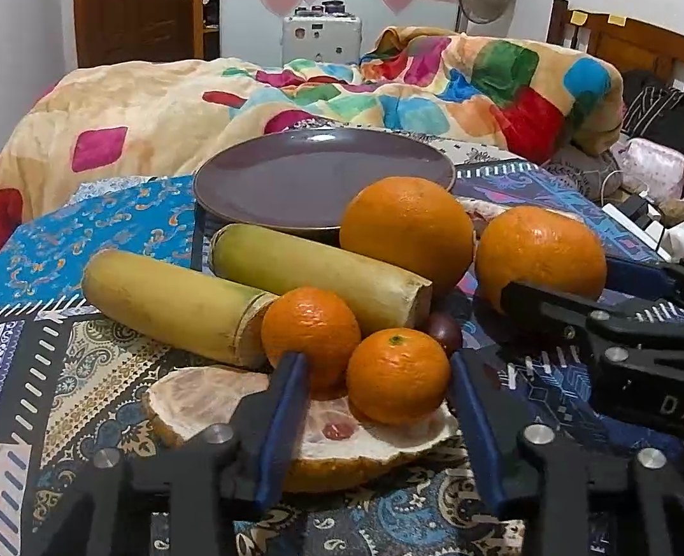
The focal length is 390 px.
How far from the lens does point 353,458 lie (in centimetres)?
10.7

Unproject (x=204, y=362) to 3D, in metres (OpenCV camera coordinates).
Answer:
(-0.061, 0.037, 0.163)

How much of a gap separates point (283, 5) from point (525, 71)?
62.00 inches

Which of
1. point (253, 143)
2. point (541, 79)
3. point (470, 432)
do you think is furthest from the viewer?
point (541, 79)

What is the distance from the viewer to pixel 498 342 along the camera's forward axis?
0.167m

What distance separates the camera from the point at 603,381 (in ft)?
0.286

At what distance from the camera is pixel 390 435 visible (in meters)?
0.115

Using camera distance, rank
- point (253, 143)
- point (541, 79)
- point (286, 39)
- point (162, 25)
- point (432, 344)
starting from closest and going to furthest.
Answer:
point (432, 344) → point (253, 143) → point (541, 79) → point (286, 39) → point (162, 25)

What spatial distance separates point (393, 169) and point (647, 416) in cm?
26.2

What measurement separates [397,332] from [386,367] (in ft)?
0.046

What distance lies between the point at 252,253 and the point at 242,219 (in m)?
0.048

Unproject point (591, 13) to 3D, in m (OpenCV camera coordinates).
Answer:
(0.969, -1.052, 1.049)

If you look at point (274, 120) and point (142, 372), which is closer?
point (142, 372)

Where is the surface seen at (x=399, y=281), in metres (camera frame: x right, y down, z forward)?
(0.021, 0.001, 0.144)

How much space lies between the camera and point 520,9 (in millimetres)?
1454

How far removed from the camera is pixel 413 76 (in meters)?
0.872

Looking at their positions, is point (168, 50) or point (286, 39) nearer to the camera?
point (286, 39)

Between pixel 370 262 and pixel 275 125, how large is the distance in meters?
0.376

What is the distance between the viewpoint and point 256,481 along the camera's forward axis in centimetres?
6.8

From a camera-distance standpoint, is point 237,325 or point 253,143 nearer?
point 237,325

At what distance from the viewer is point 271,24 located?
1.684 metres

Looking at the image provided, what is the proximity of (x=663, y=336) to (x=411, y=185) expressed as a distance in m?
0.120

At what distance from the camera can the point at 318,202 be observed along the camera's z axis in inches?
10.48
